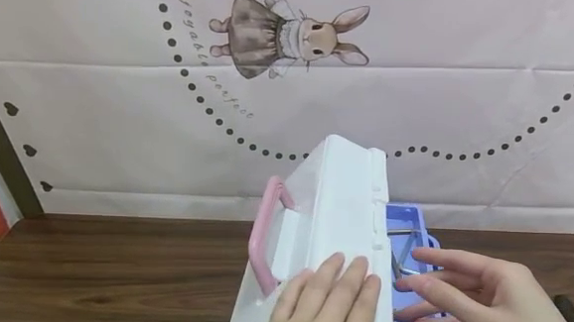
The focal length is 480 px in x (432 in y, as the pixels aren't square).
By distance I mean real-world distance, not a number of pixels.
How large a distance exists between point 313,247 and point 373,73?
31.3 centimetres

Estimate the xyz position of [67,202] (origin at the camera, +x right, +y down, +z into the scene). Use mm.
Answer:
(-315, 69, 709)

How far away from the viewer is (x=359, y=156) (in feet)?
1.486

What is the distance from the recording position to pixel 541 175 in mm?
625

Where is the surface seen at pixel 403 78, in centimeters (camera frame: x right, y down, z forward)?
(13.7, -10.6, 58.0)

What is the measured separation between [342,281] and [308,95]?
0.348 m

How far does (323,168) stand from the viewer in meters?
0.420

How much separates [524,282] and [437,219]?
1.259ft

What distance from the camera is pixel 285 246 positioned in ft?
1.301

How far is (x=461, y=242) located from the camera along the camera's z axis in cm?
65.7

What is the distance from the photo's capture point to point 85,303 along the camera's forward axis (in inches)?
22.12

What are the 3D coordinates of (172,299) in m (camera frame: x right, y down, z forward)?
(-0.136, 0.184, 0.564)

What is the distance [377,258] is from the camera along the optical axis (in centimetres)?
33.5

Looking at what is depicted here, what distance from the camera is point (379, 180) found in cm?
43.0

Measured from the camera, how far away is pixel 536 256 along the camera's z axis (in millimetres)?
623
